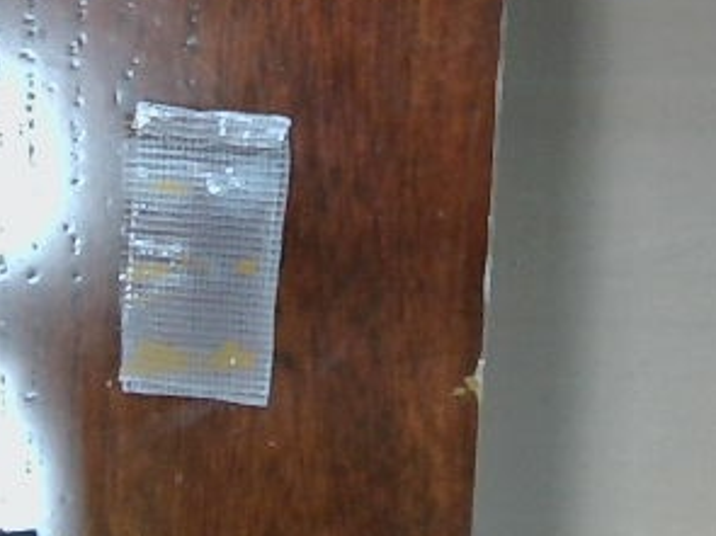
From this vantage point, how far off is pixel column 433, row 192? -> The depth is 8.8 inches.
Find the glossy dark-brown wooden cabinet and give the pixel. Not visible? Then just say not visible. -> column 1, row 100
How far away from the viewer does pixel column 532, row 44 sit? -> 16.6 inches from the camera.
